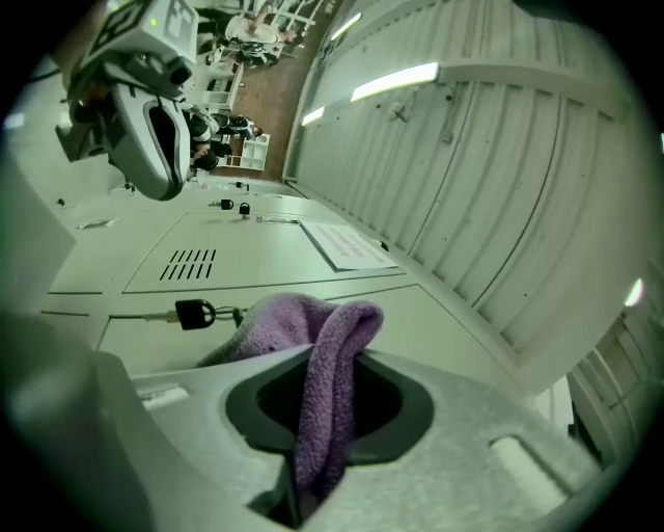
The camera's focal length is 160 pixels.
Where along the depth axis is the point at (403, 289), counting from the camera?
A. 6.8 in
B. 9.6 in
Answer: B. 9.6 in
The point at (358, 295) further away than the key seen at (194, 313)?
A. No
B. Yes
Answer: B. Yes
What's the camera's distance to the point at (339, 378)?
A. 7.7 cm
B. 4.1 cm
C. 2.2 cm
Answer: A. 7.7 cm
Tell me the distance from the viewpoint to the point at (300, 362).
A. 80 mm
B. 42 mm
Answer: A. 80 mm
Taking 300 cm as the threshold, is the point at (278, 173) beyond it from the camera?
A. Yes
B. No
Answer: A. Yes
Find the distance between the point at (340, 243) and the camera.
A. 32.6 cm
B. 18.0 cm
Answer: A. 32.6 cm
